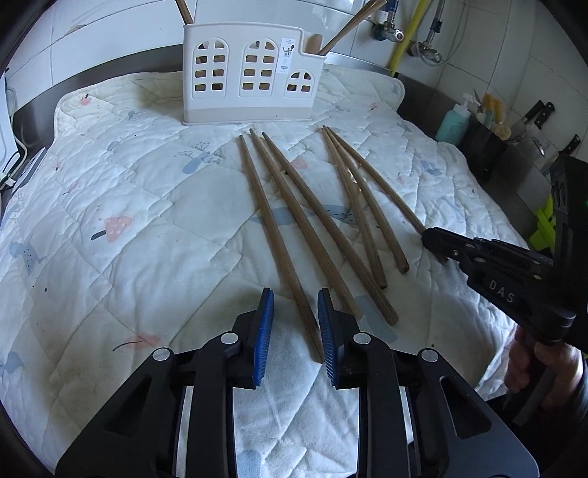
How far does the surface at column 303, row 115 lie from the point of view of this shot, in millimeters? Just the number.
306

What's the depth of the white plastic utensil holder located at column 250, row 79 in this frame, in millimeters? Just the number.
232

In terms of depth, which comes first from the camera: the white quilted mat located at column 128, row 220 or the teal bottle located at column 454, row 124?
white quilted mat

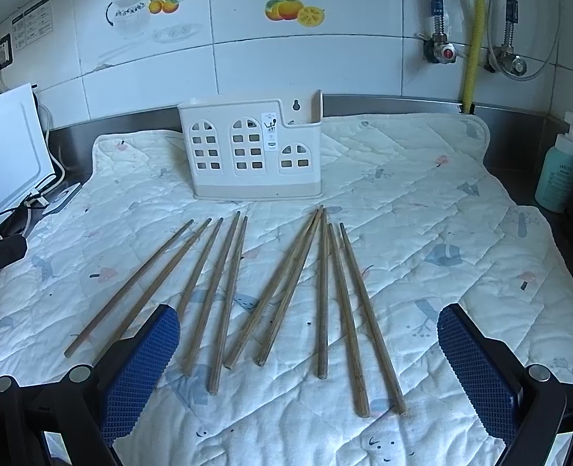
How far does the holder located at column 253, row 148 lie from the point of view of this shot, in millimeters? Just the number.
409

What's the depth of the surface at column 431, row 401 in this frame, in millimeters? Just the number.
190

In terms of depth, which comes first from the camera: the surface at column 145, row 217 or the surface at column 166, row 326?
surface at column 166, row 326

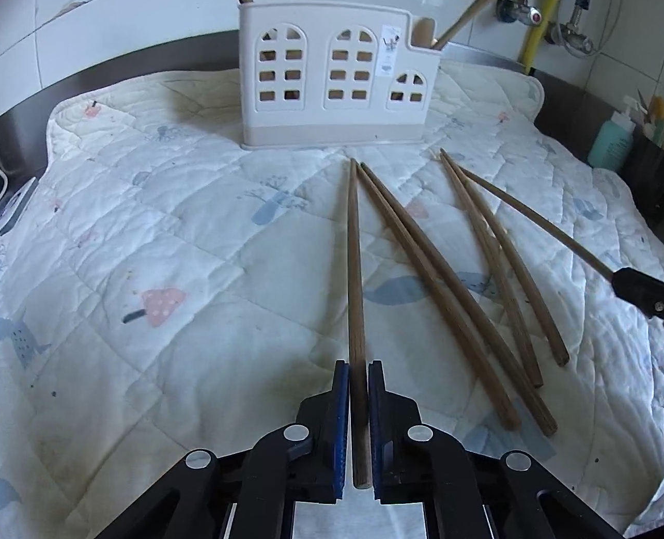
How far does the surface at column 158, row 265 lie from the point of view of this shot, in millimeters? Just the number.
175

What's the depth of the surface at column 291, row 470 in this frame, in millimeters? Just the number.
66

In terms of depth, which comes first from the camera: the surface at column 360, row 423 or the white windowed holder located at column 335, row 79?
surface at column 360, row 423

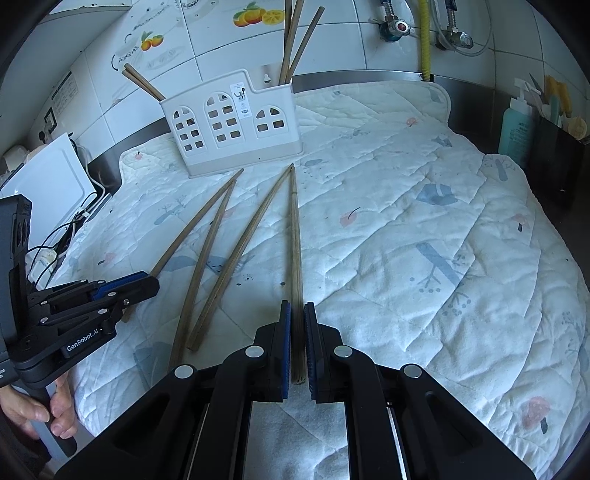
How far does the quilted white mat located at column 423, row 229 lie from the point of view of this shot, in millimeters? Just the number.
160

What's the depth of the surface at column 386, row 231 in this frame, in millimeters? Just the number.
167

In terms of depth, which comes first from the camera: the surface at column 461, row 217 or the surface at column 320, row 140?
surface at column 461, row 217

